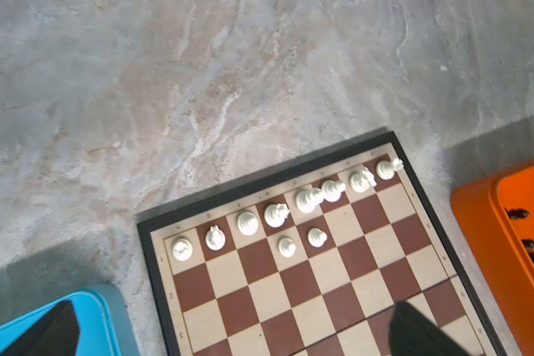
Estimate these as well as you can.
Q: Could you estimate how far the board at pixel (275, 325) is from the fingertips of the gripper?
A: About 23.3 cm.
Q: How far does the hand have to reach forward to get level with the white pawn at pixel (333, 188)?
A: About 19.7 cm.
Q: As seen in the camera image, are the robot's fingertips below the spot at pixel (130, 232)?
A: Yes.
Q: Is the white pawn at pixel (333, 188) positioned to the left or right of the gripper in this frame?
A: Right.
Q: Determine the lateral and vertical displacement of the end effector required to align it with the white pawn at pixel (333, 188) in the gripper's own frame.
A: 10.2 cm right, 10.3 cm down.
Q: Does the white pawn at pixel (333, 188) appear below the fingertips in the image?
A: No.
